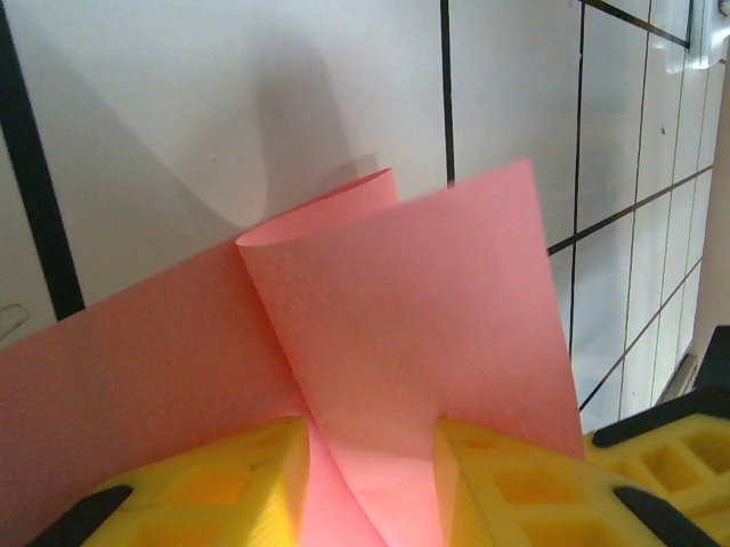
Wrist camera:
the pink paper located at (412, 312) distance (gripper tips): 31 millimeters
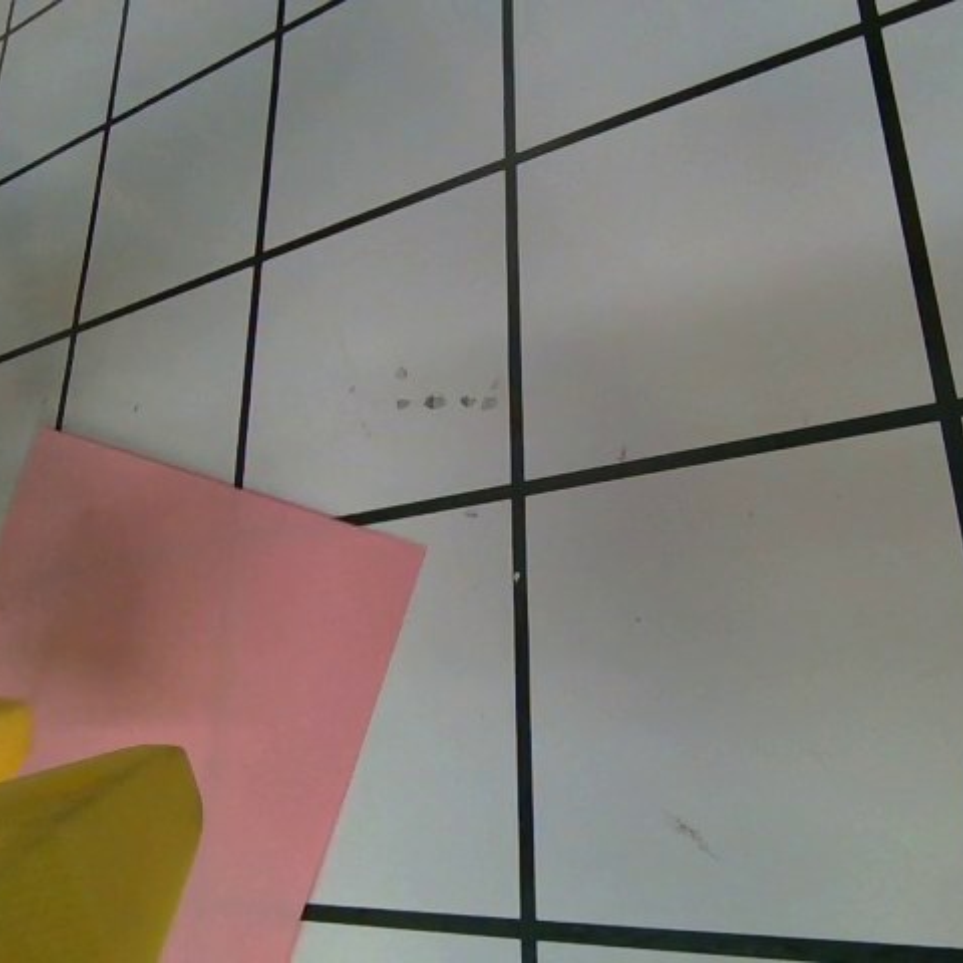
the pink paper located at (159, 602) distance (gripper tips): 204 millimeters
